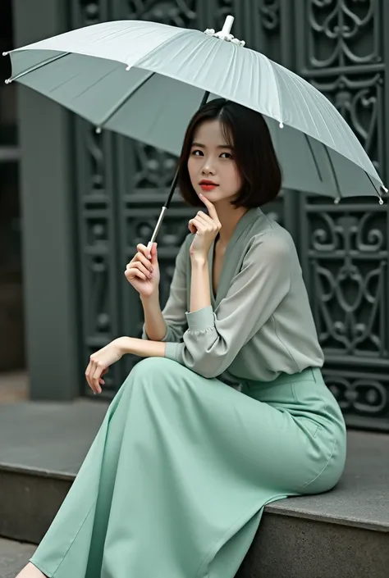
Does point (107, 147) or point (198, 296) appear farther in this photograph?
point (107, 147)

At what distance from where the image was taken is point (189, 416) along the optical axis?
5.31 metres

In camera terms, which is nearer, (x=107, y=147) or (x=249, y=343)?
(x=249, y=343)

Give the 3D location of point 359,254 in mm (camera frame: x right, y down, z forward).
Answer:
(699, -146, 7707)

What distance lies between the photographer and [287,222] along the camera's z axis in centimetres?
801

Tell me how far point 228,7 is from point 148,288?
110 inches

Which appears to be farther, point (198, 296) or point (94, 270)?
point (94, 270)

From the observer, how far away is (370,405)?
7824mm

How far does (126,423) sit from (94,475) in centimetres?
19

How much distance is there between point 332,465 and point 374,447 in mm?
1532

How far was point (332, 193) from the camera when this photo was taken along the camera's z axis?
6.22 metres

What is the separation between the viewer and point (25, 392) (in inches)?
396

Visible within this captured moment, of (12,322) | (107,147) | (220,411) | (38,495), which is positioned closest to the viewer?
(220,411)

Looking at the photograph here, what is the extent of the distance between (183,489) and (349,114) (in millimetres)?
2809

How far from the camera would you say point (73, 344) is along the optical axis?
30.4 feet

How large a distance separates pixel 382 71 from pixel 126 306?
209 centimetres

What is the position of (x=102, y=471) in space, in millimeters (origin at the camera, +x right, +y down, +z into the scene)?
(-273, 540, 5387)

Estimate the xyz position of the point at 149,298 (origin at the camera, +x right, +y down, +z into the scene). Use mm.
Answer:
(-143, 31, 5815)

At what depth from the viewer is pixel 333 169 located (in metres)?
6.15

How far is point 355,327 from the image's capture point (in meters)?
7.80

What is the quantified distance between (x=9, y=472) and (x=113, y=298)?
2207 mm

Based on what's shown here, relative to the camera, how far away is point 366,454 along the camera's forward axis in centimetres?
704

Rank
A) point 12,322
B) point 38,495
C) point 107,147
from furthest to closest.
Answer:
point 12,322 → point 107,147 → point 38,495
